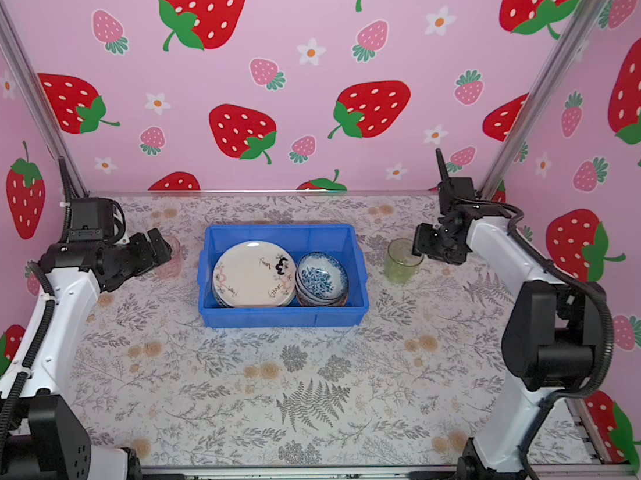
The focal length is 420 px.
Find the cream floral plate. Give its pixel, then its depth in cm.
(248, 274), 102.2 cm
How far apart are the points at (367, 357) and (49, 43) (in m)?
0.981
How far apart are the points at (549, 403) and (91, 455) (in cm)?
58.0
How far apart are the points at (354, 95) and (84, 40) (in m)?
0.633
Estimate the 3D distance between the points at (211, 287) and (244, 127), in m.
0.425
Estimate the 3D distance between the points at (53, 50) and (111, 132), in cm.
22.7
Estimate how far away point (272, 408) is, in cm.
86.1
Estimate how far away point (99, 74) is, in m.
0.977
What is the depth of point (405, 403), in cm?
86.5
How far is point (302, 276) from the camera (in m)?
0.943
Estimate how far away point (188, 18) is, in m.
0.899
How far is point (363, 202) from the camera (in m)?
1.228
